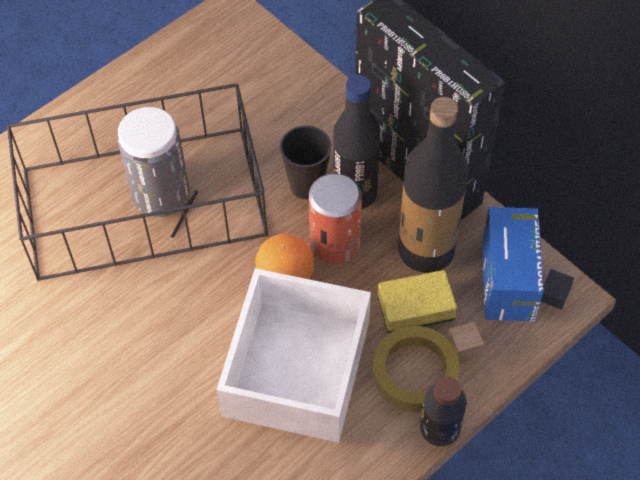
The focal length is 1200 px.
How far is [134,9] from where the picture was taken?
2.804m

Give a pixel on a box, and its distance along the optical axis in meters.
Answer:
(512, 264), 1.489 meters

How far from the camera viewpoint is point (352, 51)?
2730mm

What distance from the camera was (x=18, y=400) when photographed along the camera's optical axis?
1.484 m

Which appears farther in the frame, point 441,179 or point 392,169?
point 392,169

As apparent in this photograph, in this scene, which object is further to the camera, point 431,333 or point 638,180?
point 638,180

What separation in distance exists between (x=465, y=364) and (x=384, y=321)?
117 mm

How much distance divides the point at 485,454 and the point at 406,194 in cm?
89.8

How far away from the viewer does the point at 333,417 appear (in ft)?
4.560

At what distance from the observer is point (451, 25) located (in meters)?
2.127

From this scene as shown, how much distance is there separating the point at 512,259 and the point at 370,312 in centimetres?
19.5

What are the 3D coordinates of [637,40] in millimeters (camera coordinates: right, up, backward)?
(470, 295, -1772)

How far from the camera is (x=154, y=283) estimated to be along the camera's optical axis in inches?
61.85

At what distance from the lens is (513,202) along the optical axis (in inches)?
91.78

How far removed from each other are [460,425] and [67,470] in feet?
1.550

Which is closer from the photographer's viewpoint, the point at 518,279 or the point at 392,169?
the point at 518,279

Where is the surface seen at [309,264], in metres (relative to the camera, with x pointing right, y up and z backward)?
(-0.013, -0.031, -1.526)

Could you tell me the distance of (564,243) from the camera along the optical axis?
89.64 inches
